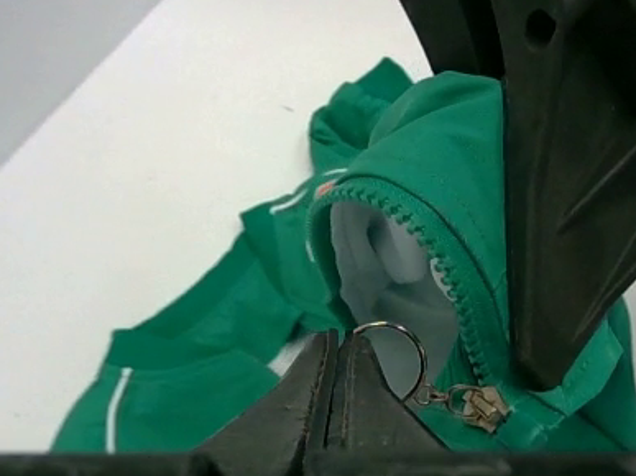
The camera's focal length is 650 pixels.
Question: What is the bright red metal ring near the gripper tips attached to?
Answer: The ring isn't red; it's silvery, and it's linked to the zipper slider.

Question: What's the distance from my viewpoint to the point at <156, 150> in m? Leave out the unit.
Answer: 0.590

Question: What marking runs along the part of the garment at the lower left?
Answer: A thin white stripe

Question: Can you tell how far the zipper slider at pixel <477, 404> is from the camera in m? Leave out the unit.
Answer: 0.144

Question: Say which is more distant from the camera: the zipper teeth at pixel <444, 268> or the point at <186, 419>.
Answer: point at <186, 419>

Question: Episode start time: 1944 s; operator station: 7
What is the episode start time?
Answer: The episode start time is 1944 s.

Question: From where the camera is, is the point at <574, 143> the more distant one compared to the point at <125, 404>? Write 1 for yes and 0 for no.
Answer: 0

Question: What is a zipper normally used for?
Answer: It is used to fasten and unfasten two edges of fabric.

